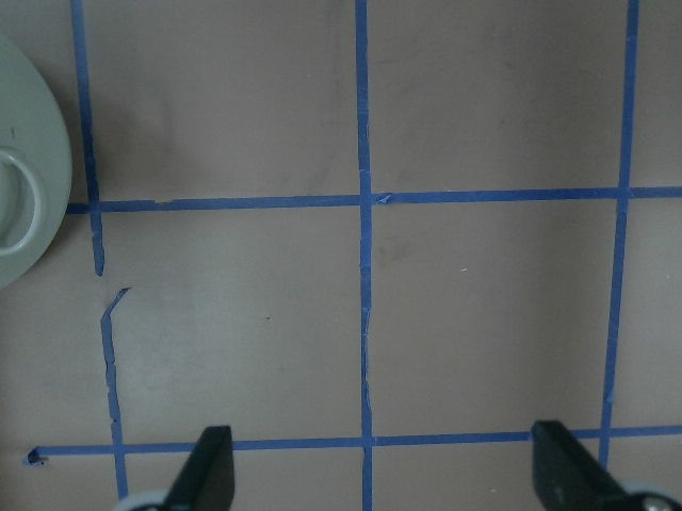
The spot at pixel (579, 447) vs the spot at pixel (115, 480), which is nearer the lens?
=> The spot at pixel (579, 447).
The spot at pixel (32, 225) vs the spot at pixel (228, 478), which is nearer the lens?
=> The spot at pixel (228, 478).
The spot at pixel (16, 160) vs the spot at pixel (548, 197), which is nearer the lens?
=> The spot at pixel (16, 160).
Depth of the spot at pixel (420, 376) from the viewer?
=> Roughly 486mm.
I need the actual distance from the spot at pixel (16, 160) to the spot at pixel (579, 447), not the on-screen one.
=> Roughly 359mm in a straight line.
